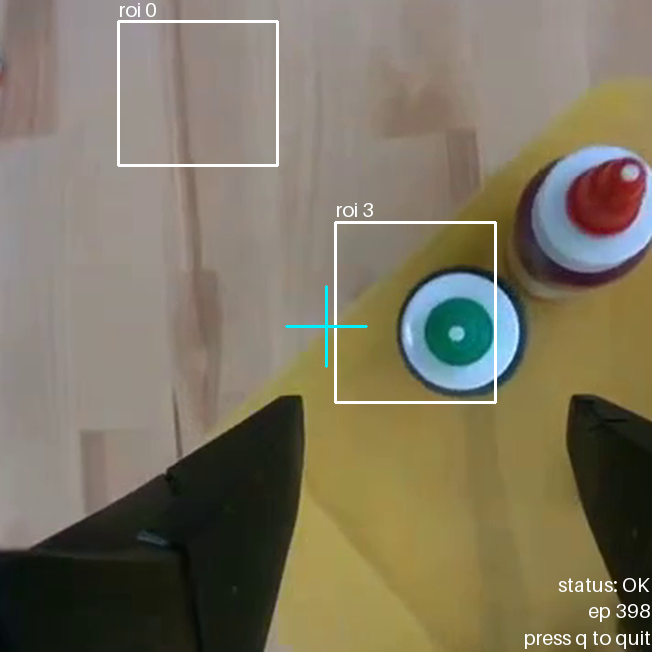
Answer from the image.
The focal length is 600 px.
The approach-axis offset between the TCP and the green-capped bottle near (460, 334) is three centimetres.
